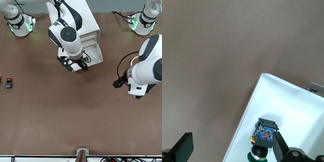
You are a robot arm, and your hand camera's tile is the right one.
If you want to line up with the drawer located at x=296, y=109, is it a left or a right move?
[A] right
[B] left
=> [A] right
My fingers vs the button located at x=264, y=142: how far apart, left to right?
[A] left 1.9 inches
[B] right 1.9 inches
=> [B] right 1.9 inches
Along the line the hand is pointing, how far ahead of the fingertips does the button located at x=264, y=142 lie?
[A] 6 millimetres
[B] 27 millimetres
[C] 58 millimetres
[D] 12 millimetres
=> [C] 58 millimetres
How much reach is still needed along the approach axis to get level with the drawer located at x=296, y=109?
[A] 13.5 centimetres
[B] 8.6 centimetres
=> [B] 8.6 centimetres
